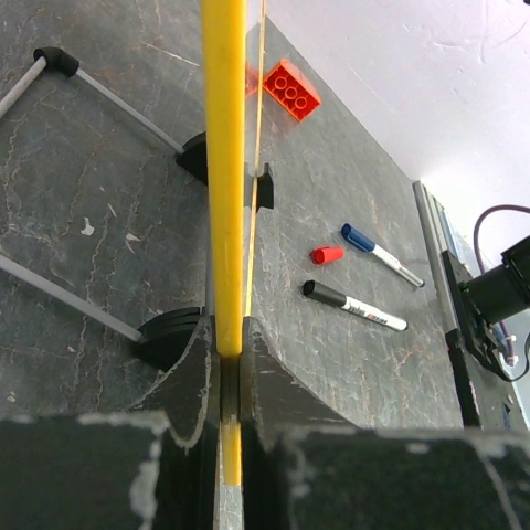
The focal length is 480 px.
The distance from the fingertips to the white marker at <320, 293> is 8.0 inches.
